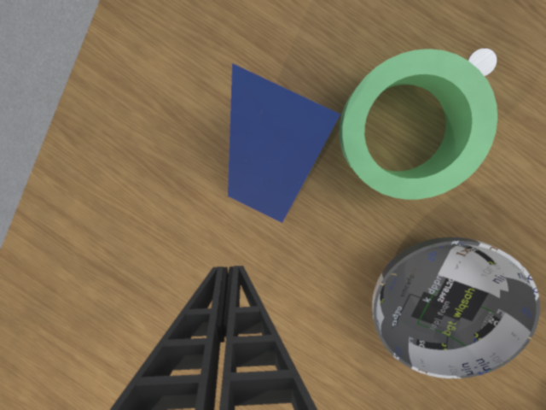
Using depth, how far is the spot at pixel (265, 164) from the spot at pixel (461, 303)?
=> 235 mm
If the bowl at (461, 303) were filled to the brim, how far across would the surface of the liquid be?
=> 127 mm
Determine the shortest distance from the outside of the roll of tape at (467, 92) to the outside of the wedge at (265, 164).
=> 7 mm
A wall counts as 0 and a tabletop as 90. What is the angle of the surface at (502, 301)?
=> 42 deg
